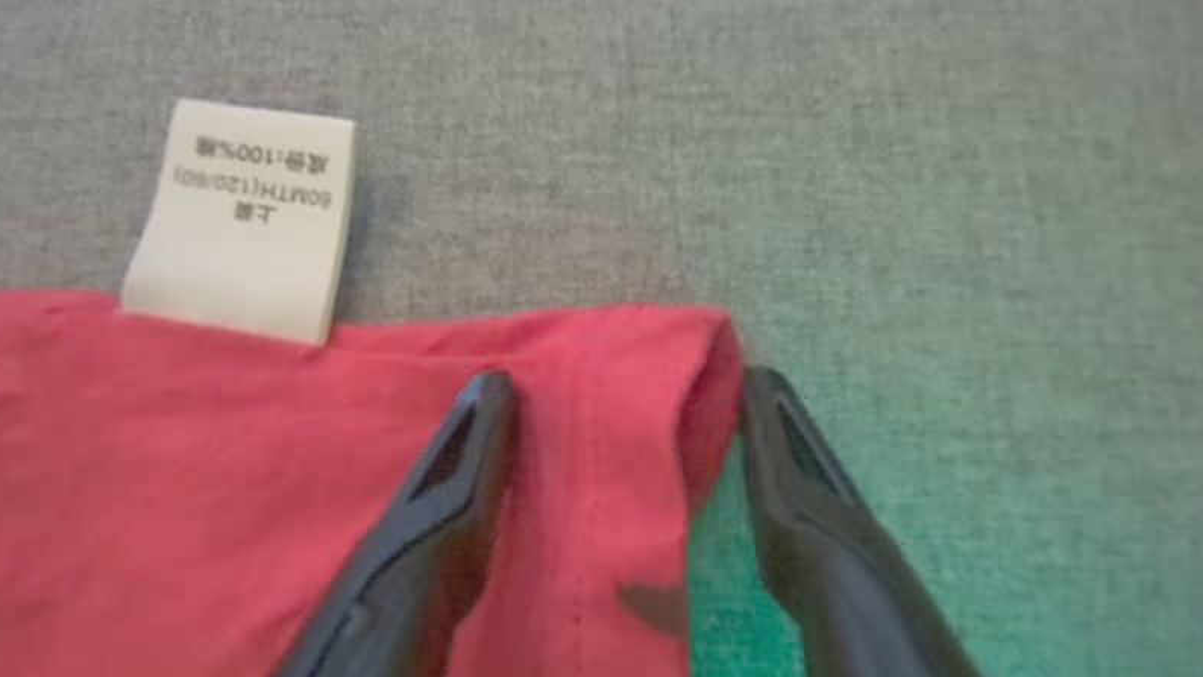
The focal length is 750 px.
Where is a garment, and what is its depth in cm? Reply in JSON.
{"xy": [12, 503], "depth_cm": 11.2}
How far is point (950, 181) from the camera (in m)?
0.109
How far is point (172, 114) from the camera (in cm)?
12.7
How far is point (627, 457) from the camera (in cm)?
9.6
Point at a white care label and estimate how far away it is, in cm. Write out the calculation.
Location: (241, 245)
Opposite edges: (223, 326), (261, 109)
Span in the image = √((261 − 223)² + (326 − 109)²) = 220 px
True span ≈ 3.5 cm
Distance = focal length × true span / span in the image = 750 × 3.5 / 220 = 11.9 cm
